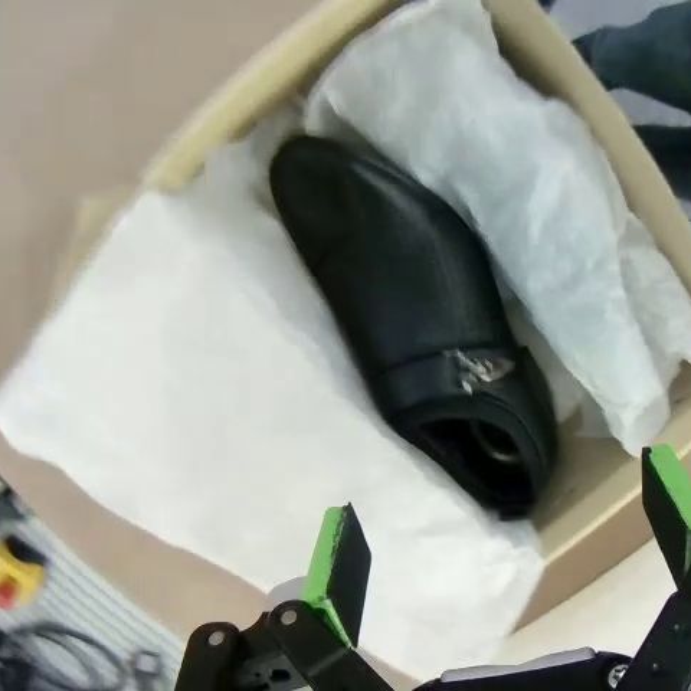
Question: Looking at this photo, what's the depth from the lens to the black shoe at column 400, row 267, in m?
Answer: ~0.29 metres

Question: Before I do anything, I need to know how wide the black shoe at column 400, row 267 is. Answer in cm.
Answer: ~9 centimetres

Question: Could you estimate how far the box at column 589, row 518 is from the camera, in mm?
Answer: ~316 millimetres

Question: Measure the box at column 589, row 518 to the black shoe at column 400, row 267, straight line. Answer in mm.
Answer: ~199 millimetres

